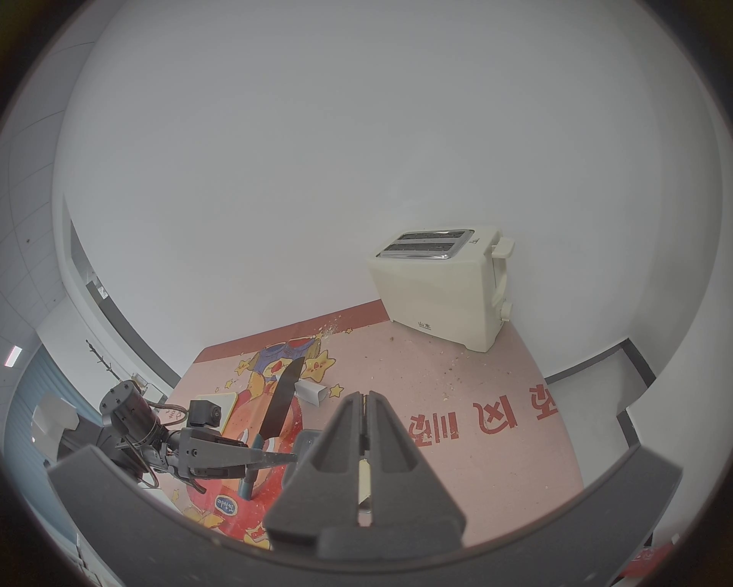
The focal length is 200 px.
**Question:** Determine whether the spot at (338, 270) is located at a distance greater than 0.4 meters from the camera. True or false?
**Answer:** True.

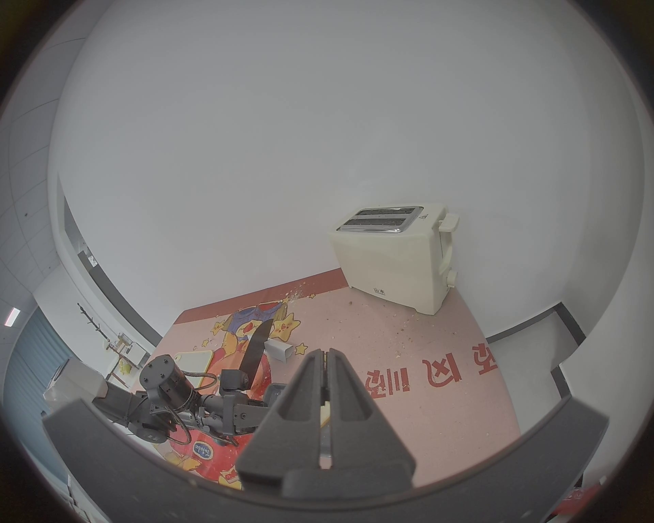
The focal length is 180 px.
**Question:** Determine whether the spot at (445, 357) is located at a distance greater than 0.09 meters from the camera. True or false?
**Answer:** True.

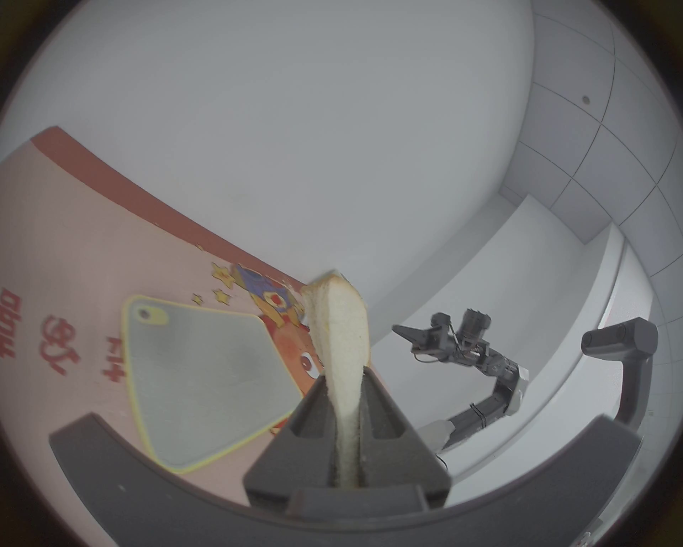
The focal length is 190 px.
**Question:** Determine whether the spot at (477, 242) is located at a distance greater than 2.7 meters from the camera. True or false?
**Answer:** False.

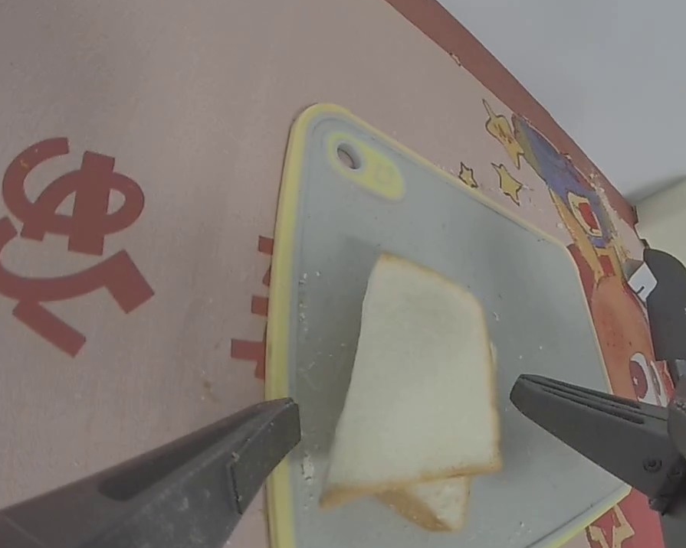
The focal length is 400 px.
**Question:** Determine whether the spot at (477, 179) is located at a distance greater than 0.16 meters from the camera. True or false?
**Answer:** True.

